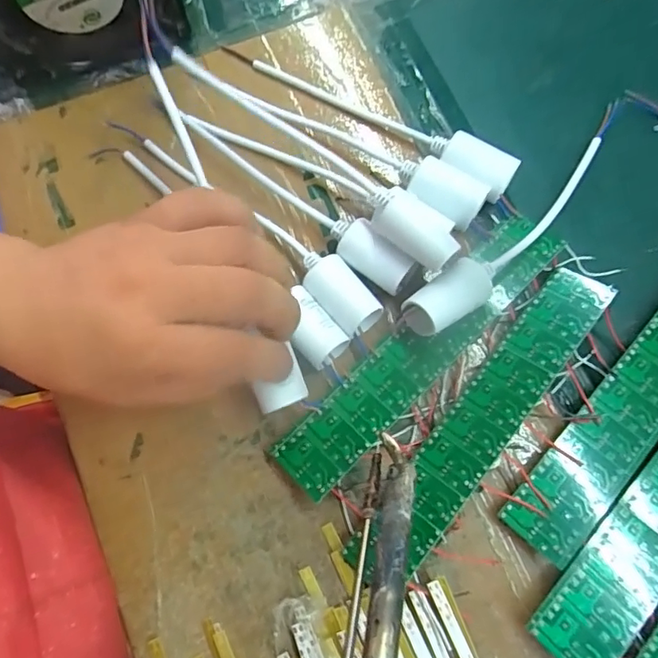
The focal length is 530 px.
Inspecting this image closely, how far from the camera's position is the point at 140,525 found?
0.288 metres

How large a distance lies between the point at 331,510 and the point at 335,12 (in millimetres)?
332

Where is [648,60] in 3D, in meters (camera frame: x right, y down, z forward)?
(0.215, -0.181, 0.354)

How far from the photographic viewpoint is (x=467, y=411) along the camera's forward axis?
28.9 cm

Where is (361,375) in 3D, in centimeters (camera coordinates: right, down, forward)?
(1.8, 2.6, 29.6)

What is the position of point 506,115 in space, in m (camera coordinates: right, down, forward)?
(0.118, -0.142, 0.351)

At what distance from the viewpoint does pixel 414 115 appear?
0.353 m

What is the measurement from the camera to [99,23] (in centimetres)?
32.8

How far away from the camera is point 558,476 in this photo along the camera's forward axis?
0.916 feet

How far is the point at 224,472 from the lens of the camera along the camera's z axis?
0.971ft

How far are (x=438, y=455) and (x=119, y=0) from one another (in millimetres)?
327

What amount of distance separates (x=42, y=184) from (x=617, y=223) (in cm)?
36.4

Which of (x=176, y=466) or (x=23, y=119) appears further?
(x=23, y=119)

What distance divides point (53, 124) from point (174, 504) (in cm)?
25.5

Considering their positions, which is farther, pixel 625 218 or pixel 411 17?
pixel 411 17

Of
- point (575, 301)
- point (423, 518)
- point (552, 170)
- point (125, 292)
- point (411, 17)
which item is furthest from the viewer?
point (411, 17)

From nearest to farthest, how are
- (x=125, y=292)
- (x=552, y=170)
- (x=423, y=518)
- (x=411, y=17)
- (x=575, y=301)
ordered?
(x=125, y=292), (x=423, y=518), (x=575, y=301), (x=552, y=170), (x=411, y=17)

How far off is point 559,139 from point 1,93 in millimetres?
369

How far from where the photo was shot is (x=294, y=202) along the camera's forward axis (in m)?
0.315

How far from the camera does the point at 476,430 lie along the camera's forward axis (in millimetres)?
283

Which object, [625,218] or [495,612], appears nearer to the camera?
[495,612]

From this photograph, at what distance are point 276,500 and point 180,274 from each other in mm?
142

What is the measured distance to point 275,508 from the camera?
0.955ft
